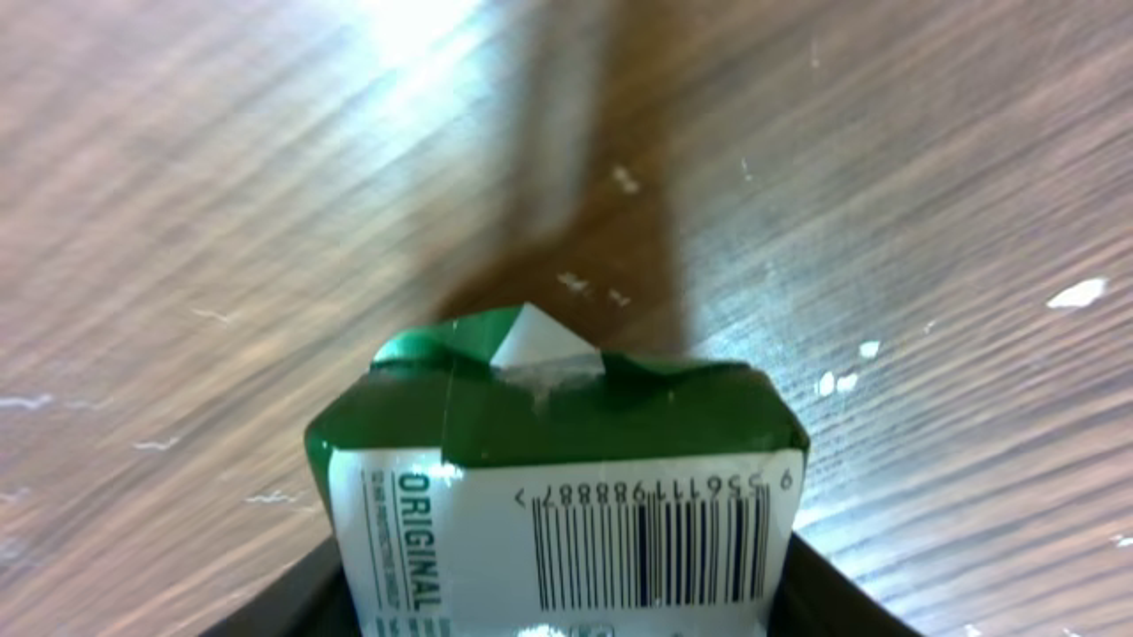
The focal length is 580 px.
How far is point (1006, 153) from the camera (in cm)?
8.9
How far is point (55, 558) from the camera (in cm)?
14.0
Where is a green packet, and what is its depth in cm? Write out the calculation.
Position in the image: (560, 478)
Edge pixels: (314, 471), (802, 471)
Size in the image = 802 - 314 = 488 px
Physical size: about 5.3 cm
Distance from the camera = focal length * physical size / size in the image = 580 * 5.3 / 488 = 6.3 cm
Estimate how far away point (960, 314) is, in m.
0.103
